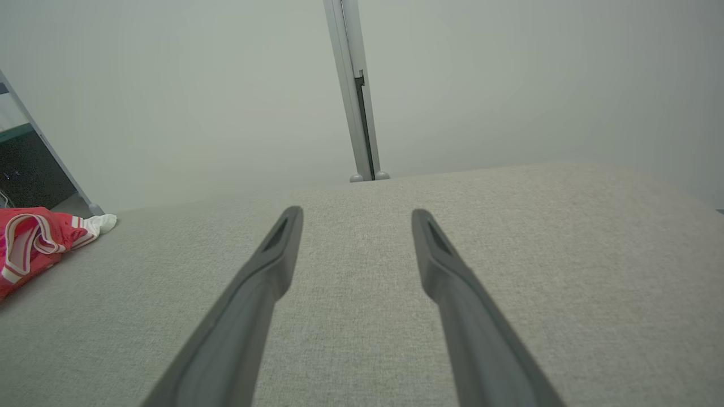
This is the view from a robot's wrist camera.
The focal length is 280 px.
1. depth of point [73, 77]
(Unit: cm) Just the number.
70.7
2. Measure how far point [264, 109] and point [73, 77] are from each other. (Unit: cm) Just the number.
54.6
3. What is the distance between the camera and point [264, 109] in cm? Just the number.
69.8
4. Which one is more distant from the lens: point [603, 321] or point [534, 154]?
point [534, 154]
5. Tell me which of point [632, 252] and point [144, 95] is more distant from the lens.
point [144, 95]
